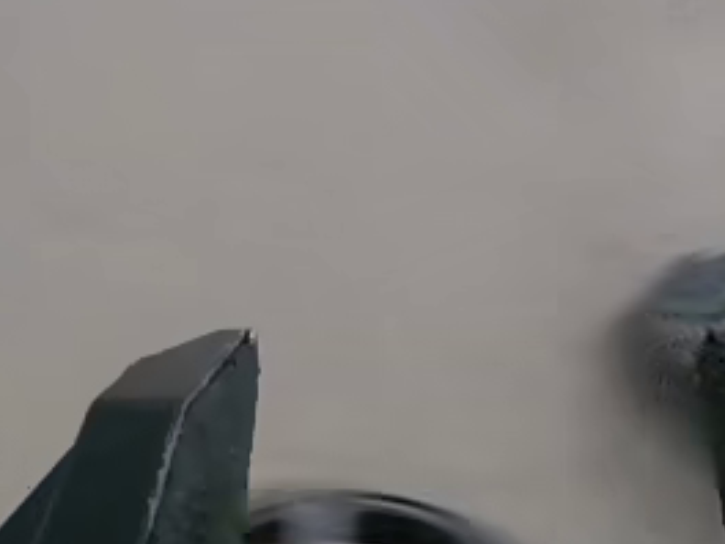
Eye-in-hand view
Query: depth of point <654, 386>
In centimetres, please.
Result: 26.9 cm
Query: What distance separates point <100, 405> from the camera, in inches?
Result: 3.1 in
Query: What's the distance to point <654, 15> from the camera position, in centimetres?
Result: 43.3 cm
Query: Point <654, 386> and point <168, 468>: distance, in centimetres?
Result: 21.6 cm
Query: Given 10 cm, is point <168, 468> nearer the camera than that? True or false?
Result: True
